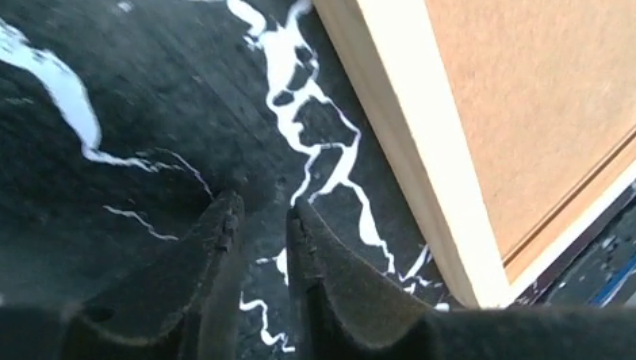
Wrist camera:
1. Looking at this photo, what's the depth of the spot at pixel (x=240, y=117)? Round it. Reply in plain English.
The camera is separated from the spot at pixel (x=240, y=117) by 14 centimetres.
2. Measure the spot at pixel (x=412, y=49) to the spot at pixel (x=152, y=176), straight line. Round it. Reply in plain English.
The distance of the spot at pixel (x=412, y=49) from the spot at pixel (x=152, y=176) is about 6 centimetres.
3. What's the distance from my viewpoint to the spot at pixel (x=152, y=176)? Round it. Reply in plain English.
Measured from the camera, the spot at pixel (x=152, y=176) is 13 centimetres away.
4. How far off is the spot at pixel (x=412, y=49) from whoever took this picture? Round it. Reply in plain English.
Seen from the camera, the spot at pixel (x=412, y=49) lies at a depth of 13 centimetres.
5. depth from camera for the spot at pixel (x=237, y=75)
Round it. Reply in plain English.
The distance between the lens and the spot at pixel (x=237, y=75) is 13 centimetres.
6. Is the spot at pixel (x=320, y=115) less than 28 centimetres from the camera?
Yes.
